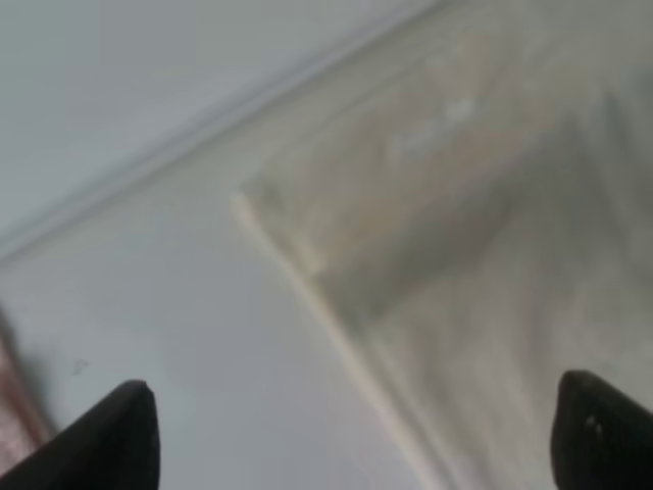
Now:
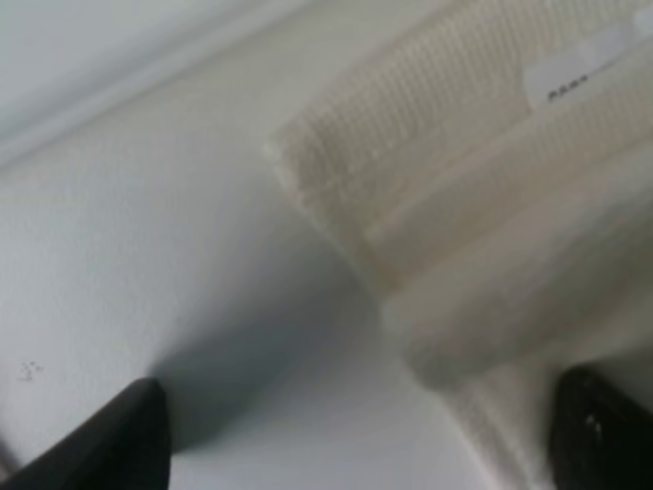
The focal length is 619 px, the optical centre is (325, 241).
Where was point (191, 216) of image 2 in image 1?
[195, 234]
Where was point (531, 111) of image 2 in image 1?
[401, 153]
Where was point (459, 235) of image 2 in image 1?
[368, 232]
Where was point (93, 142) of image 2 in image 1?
[132, 190]
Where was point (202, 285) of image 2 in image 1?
[203, 280]
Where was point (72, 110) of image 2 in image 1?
[119, 171]
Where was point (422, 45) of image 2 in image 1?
[332, 118]
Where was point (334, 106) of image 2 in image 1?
[281, 157]
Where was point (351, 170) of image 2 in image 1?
[295, 195]
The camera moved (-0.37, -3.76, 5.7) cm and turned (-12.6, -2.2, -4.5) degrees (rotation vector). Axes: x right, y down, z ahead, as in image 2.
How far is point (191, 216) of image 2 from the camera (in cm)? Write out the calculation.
Match in image 1: (195, 234)
Lens distortion: small
Corrected for the turn = (195, 234) rotated by (12.6, 2.2, 4.5) degrees = (223, 86)
Parallax in y = 86 - 216 = -130 px
Pixels from centre = 86 - 241 = -155 px
Depth = (focal length * move down - pixels from centre * move ahead) / parallax = (619 * (-3.76) - (-155) * 5.7) / (-130) = (-2327.44 - (-883.5)) / (-130) = -1443.94 / (-130) = 11.1 cm
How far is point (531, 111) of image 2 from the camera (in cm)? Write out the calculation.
Match in image 1: (401, 153)
Lens distortion: small
Corrected for the turn = (401, 153) rotated by (12.6, 2.2, 4.5) degrees = (443, 14)
Parallax in y = 14 - 111 = -97 px
Pixels from centre = 14 - 241 = -227 px
Depth = (focal length * move down - pixels from centre * move ahead) / parallax = (619 * (-3.76) - (-227) * 5.7) / (-97) = (-2327.44 - (-1293.9)) / (-97) = -1033.54 / (-97) = 10.7 cm
